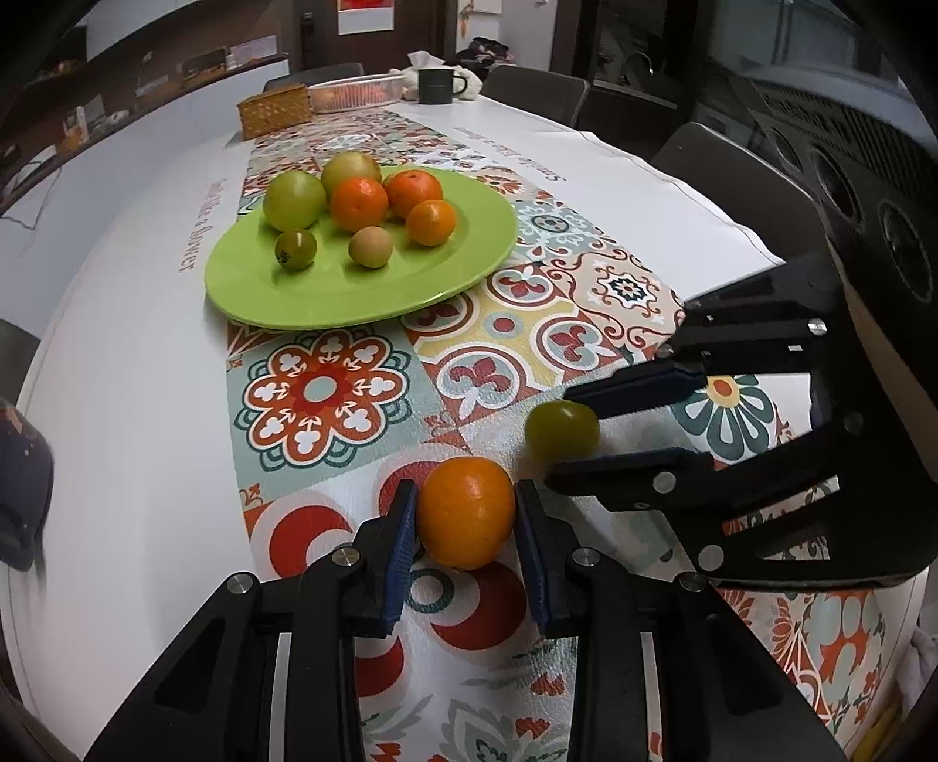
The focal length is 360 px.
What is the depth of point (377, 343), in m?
0.175
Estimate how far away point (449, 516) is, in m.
0.098
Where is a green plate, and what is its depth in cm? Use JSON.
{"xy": [352, 299], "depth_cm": 17.2}
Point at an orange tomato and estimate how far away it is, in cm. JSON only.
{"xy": [466, 522], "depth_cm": 9.7}
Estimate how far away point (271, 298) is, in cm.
17.4
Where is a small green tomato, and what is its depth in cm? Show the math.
Location: (560, 434)
Endpoints: (525, 444), (597, 419)
Span in the image = sqrt((597 - 525)^2 + (444 - 419)^2) = 76 px
Actual span ≈ 2.8 cm
Distance from the camera = focal length * actual span / span in the image = 360 * 2.8 / 76 = 13.3 cm
